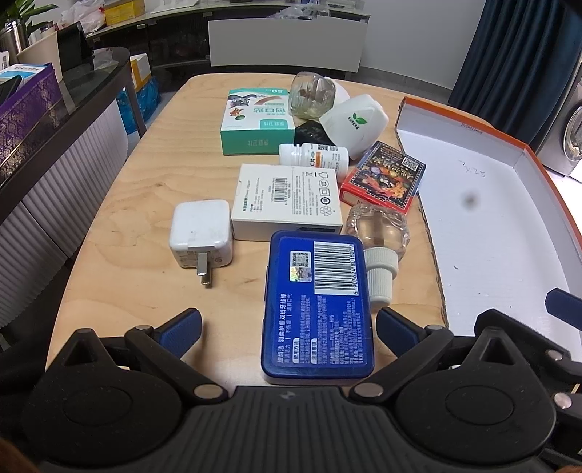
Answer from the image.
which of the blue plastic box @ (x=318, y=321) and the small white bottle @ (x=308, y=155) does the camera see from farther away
The small white bottle

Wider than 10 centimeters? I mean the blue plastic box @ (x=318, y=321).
No

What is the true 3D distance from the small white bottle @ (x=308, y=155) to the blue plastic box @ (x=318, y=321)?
13.7 centimeters

